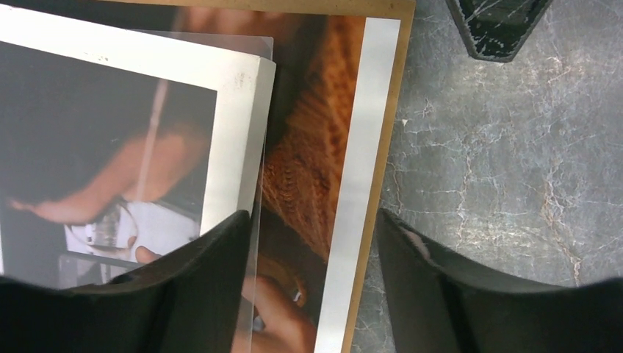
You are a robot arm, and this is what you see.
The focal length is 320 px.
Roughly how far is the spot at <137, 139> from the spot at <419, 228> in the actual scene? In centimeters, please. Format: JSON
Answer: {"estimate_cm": 17.8}
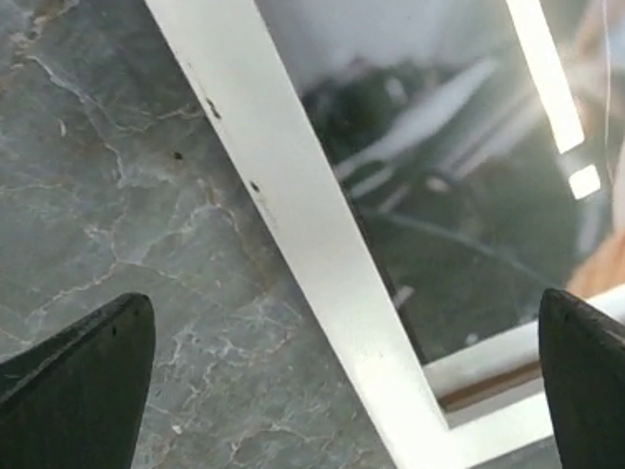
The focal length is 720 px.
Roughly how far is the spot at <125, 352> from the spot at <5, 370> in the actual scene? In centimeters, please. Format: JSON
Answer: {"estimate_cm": 3.0}
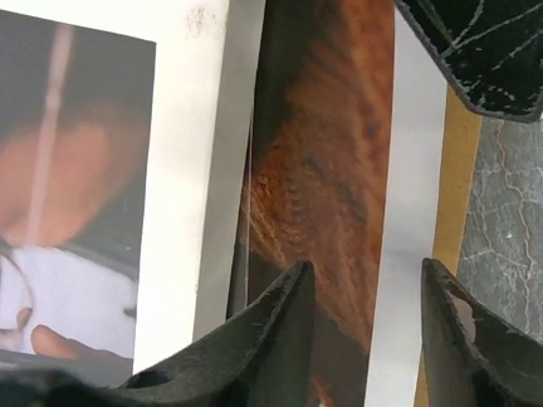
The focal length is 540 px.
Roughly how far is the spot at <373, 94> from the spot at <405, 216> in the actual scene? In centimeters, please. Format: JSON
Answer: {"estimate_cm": 3.6}
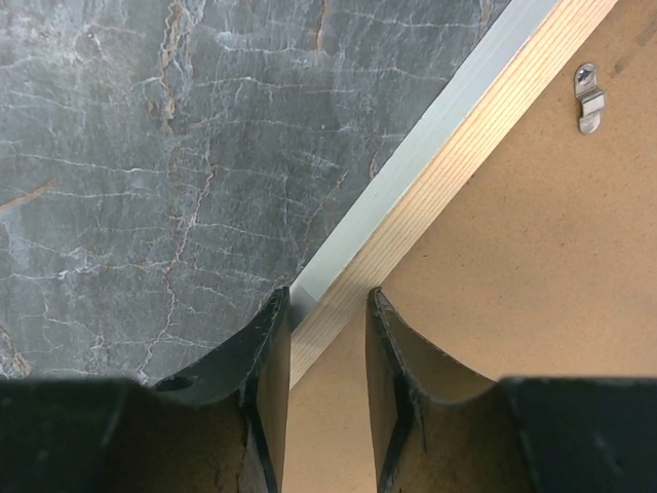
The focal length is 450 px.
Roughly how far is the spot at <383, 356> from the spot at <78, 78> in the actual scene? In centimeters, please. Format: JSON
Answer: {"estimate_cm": 10.2}
